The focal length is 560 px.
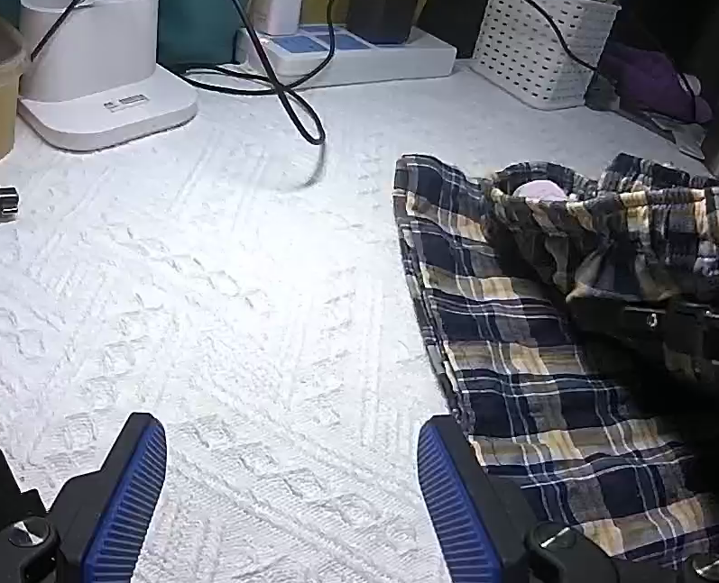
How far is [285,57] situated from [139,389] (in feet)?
0.88

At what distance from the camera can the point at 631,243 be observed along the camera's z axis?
195 mm

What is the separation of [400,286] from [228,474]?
12.3 centimetres

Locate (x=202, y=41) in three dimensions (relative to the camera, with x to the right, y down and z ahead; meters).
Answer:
(-0.105, -0.175, 0.347)

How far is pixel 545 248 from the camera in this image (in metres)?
0.25

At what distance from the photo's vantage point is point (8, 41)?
22.4cm

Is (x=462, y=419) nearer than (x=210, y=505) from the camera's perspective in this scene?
No

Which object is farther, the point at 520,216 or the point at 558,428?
the point at 520,216

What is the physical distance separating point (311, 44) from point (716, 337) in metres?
0.34

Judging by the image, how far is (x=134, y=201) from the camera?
246 millimetres

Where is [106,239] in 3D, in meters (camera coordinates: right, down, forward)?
(-0.110, -0.023, 0.223)

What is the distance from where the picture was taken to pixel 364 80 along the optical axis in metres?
0.41

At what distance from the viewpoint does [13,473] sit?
0.14 m

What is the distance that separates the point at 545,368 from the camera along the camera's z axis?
0.735ft

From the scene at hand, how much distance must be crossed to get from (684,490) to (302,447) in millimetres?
159

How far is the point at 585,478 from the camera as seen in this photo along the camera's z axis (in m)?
0.19

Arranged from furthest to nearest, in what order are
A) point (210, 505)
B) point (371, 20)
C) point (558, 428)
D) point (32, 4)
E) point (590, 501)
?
point (371, 20), point (32, 4), point (558, 428), point (590, 501), point (210, 505)

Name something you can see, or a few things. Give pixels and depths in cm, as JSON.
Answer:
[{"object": "plaid pants", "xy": [550, 404], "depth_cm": 21.1}, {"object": "white basket", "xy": [550, 43], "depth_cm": 42.7}, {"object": "power strip", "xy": [343, 52], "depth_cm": 38.5}]
